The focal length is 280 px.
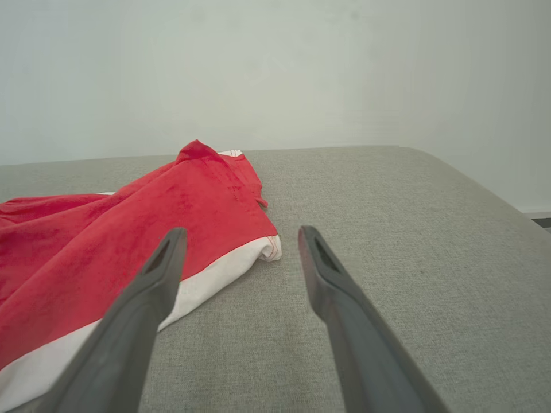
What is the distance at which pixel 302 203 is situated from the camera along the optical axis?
317 millimetres

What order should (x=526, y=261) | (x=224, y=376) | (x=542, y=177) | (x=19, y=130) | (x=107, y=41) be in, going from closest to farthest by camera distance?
(x=224, y=376) → (x=526, y=261) → (x=107, y=41) → (x=19, y=130) → (x=542, y=177)

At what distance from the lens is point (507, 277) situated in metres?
0.24

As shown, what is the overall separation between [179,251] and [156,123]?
59.0 centimetres

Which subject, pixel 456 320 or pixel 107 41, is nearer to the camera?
pixel 456 320

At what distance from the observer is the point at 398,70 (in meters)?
0.61

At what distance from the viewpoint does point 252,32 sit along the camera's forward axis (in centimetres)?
55.0

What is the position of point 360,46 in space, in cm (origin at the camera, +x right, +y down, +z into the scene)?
(16.5, -31.3, 58.1)

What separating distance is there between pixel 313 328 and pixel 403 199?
8.25 inches

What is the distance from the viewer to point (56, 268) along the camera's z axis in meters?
0.17

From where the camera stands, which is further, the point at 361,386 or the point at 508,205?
the point at 508,205

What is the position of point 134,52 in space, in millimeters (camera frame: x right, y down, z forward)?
(-274, -301, 540)

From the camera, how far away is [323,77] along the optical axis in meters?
0.60

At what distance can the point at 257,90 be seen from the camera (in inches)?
23.52

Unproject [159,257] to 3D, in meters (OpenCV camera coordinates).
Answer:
(-0.039, 0.017, 0.090)

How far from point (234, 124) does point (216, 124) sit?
39 mm

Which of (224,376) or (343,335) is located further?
(224,376)

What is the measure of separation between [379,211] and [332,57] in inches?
16.10

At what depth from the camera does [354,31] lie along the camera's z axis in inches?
22.39

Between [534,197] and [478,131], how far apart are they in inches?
11.33

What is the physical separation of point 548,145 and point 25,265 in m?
1.02

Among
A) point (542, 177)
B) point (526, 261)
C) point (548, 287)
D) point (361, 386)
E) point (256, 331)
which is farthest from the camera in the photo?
point (542, 177)

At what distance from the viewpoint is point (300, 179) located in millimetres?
371
